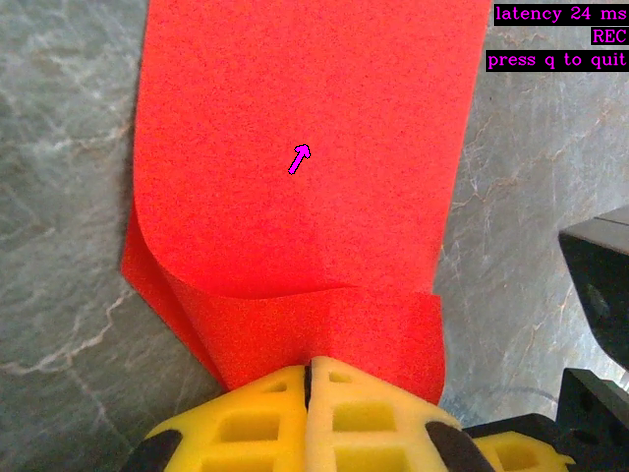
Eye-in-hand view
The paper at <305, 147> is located 5.5 cm from the end effector's fingertips.
